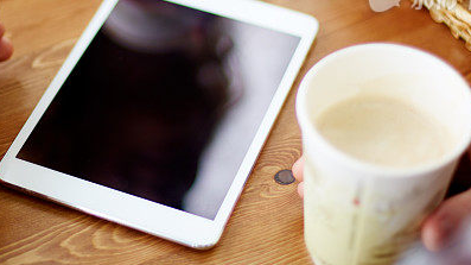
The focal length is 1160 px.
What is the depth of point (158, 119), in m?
0.740
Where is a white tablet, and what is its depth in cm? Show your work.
Location: (161, 106)
Endpoints: (50, 199), (285, 8)
Size in the image = √((285 - 50)² + (199 - 8)²) = 303 px
True size ≈ 19.5 cm
Depth = focal length · true size / size in the image = 1160 · 19.5 / 303 = 74.7 cm
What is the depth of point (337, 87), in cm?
63.9
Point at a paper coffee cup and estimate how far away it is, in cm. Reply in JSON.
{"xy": [364, 189], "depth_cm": 59.4}
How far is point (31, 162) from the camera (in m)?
0.717
